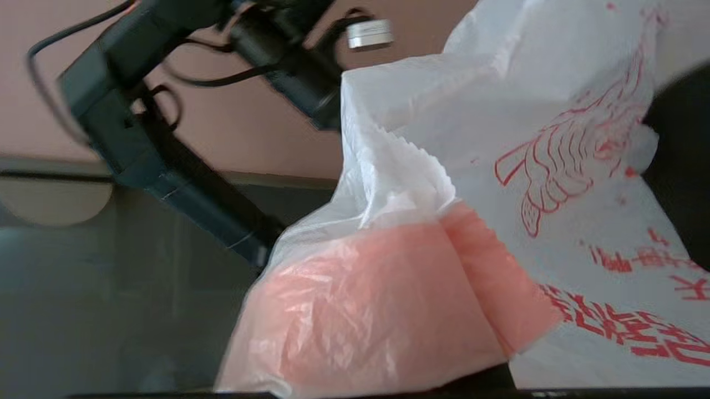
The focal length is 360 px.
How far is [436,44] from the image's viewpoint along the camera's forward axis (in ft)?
2.315

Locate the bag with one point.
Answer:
(388,299)
